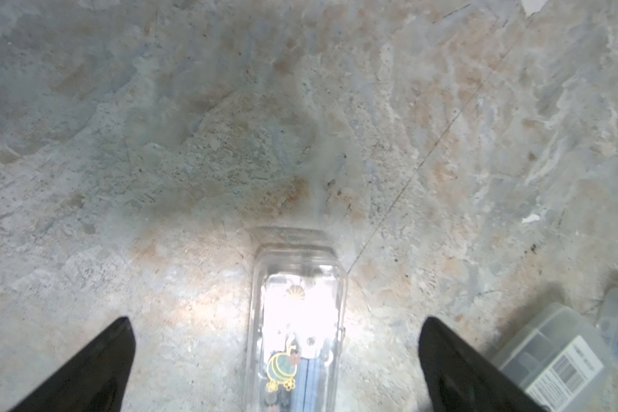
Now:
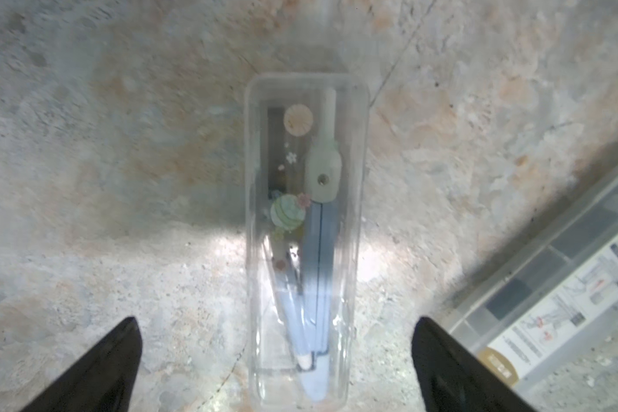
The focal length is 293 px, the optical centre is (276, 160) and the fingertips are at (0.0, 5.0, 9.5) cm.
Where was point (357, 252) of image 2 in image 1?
[334, 396]
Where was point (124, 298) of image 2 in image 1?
out of view
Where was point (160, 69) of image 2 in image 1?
[187, 240]
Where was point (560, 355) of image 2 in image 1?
out of view
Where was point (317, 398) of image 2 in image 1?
out of view
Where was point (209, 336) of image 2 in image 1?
out of view
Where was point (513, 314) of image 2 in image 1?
out of view
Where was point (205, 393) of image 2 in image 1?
out of view
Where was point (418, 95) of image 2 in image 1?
[382, 267]
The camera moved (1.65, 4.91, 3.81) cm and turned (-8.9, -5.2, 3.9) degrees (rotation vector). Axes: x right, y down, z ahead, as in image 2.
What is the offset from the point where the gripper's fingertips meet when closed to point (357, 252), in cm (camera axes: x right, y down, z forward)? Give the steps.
Match in image 1: (334, 396)
Lens distortion: small, but non-square pixels can throw off triangulation
Estimated depth ≈ 13.1 cm
Right of the camera ≈ 3.6 cm
Down from the camera ≈ 3.8 cm
From the fingertips = (right, down, depth) - fingertips = (3.6, 3.8, 13.1) - (0.0, 5.0, 9.5) = (3.6, -1.2, 3.6) cm
Would the fingertips close on that exact spot? no
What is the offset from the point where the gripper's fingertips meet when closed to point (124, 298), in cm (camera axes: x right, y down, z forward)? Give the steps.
Match in image 1: out of view, so can't triangulate
Estimated depth ≈ 13.4 cm
Right of the camera ≈ -6.9 cm
Down from the camera ≈ 5.9 cm
From the fingertips = (right, down, depth) - fingertips = (-6.9, 5.9, 13.4) - (0.0, 5.0, 9.5) = (-6.9, 0.9, 3.9) cm
Would the fingertips close on that exact spot? no
